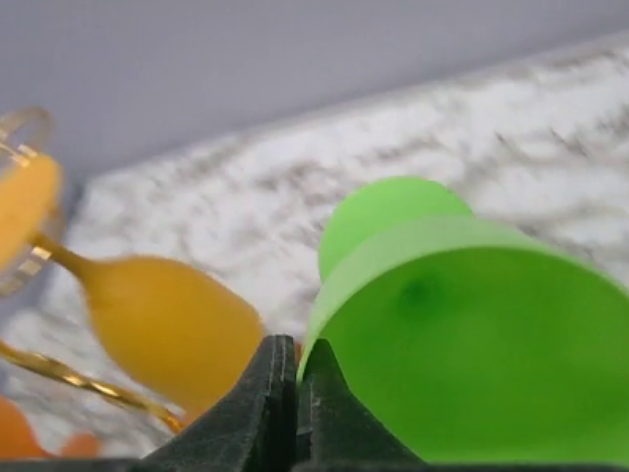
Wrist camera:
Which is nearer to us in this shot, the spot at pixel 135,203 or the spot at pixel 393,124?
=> the spot at pixel 393,124
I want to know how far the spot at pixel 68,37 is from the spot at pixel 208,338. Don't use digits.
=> five hundred forty-two millimetres
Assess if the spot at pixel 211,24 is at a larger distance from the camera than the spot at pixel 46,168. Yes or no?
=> yes
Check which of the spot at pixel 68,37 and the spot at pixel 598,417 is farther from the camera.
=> the spot at pixel 68,37
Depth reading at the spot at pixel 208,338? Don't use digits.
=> three hundred fifty-seven millimetres
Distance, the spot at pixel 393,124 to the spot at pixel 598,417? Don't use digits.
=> five hundred eighty-six millimetres
